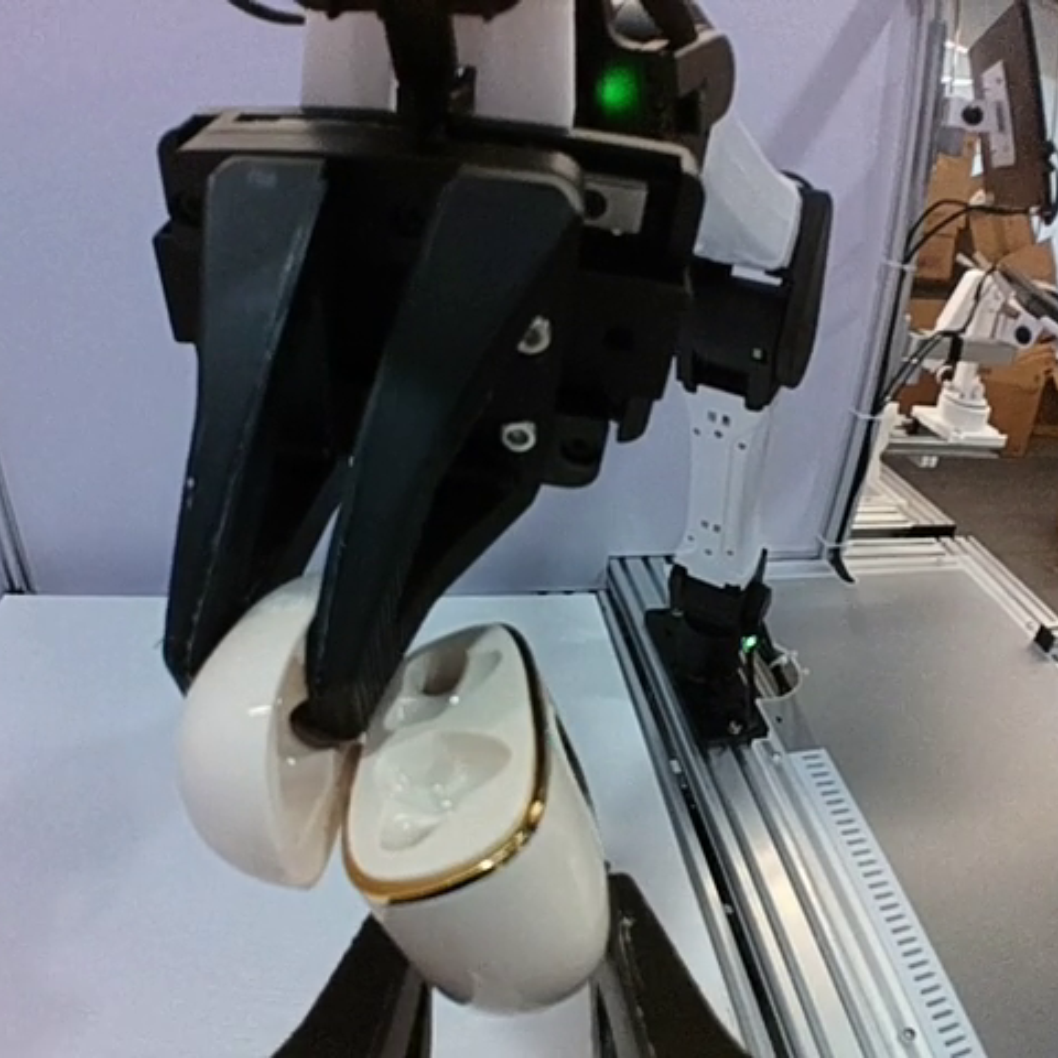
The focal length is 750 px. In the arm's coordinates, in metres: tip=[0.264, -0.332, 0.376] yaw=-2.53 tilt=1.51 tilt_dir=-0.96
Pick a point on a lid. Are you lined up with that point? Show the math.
Lid: at (261, 794)
Going straight down, the gripper lands at: (509, 906)
Gap right in the picture ~ -0.024 m
Gap up in the picture ~ -0.014 m (measured parallel to the ground, though from here the point appears above the landing spot)
Picture right, in the arm's axes = (cos(yaw), sin(yaw)) = (cos(-2.53), sin(-2.53)) = (-0.819, -0.574)
Picture up, in the arm's axes = (-sin(yaw), cos(yaw)) = (0.574, -0.819)
Move = gap right * picture right + gap up * picture up = -0.024 * (-0.819, -0.574) + (-0.014) * (0.574, -0.819) = (0.012, 0.025) m
Goal = tip + move = (0.264, -0.332) + (0.012, 0.025) = (0.276, -0.307) m
Length of the move = sqrt(0.012**2 + 0.025**2) = 0.028 m
Lined up (within 0.02 m)? 0.028 >= 0.02, so no
